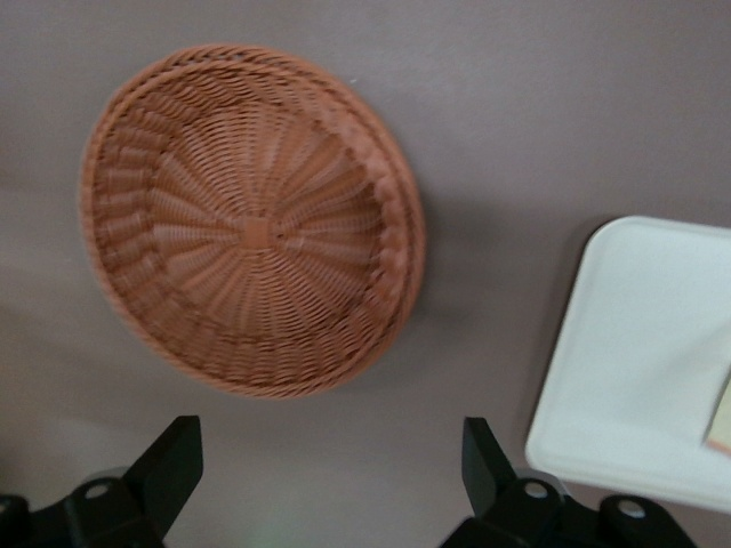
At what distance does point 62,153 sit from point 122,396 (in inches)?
10.57

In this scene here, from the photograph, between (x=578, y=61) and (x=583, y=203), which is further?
(x=583, y=203)

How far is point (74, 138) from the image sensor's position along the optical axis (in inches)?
16.10

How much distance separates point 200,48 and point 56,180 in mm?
224

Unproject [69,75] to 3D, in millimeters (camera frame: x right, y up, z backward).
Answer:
(-265, 181, -390)

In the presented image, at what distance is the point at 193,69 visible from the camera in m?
0.321

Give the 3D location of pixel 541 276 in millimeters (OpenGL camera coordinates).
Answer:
(152, 3, -388)

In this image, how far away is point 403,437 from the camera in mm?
466

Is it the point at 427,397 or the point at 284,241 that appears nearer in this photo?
the point at 284,241

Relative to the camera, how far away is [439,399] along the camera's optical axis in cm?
44.4

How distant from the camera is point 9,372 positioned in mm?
517

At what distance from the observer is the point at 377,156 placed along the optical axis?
335mm

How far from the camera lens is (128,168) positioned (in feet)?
1.242

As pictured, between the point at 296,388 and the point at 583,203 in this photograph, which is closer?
the point at 583,203

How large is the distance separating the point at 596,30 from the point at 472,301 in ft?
0.757

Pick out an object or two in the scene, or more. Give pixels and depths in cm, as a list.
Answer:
- bare basket (252, 223): 39.6 cm

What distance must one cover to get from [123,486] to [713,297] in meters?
0.439

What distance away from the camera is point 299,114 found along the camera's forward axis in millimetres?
362
